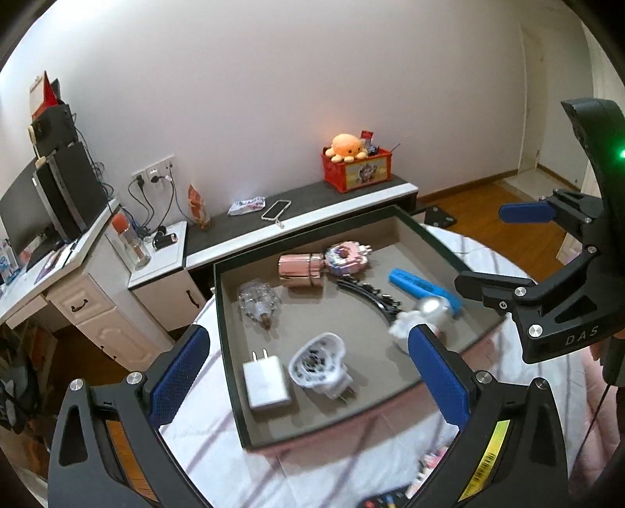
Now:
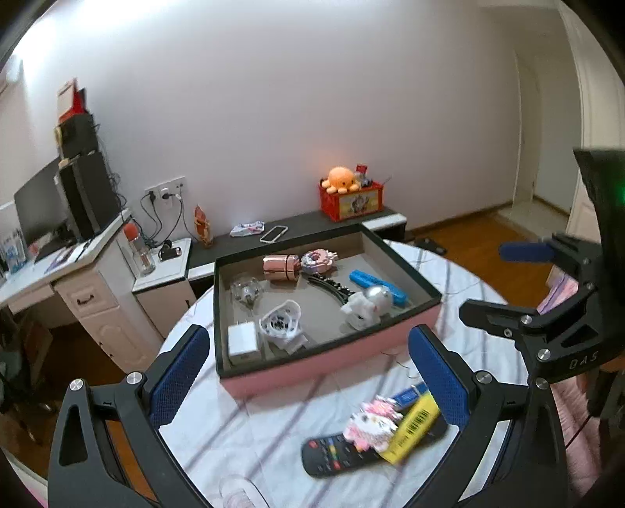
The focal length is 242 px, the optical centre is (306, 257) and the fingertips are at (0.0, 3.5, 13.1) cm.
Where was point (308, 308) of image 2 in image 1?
[343, 326]
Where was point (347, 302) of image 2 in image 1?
[396, 320]
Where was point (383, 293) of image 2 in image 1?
[443, 309]
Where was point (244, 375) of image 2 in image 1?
[279, 445]
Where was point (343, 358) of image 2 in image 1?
[400, 399]
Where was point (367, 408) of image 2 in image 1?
[431, 461]
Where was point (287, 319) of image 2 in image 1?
[323, 353]
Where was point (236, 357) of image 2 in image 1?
[261, 407]
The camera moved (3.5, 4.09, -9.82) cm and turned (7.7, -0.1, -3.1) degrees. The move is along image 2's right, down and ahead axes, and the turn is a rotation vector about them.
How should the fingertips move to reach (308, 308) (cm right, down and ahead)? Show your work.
Same point in image 1: (343, 326)
Lens distortion: small
Without the rotation = (343, 326) rotated by (-7.7, 0.1, 3.1) degrees = (340, 365)
Shift in y = 365 - 308 = 57 px
Pixels from centre = 365 - 257 = 108 px
Depth = (focal length × move down - pixels from centre × move ahead) / shift = (242 × 4.09 - 108 × (-9.82)) / 57 = (989.78 - (-1060.56)) / 57 = 2050.34 / 57 = 36.0 cm
Right of the camera ≈ 0.3 cm
Down from the camera ≈ 7.8 cm
Offset = (right, down, depth) - fingertips = (0.3, 7.8, 36.0) - (0.0, 3.5, 13.1) = (0.3, 4.3, 22.9) cm
Between the fingers? no
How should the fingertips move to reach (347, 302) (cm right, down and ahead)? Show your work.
Same point in image 1: (396, 320)
Lens distortion: small
Without the rotation = (396, 320) rotated by (-7.7, 0.1, 3.1) degrees = (396, 361)
Shift in y = 361 - 302 = 59 px
Pixels from centre = 361 - 257 = 104 px
Depth = (focal length × move down - pixels from centre × move ahead) / shift = (242 × 4.09 - 104 × (-9.82)) / 59 = (989.78 - (-1021.28)) / 59 = 2011.06 / 59 = 34.1 cm
Right of the camera ≈ 5.9 cm
Down from the camera ≈ 6.5 cm
Offset = (right, down, depth) - fingertips = (5.9, 6.5, 34.1) - (0.0, 3.5, 13.1) = (5.9, 3.0, 21.0) cm
Between the fingers? no
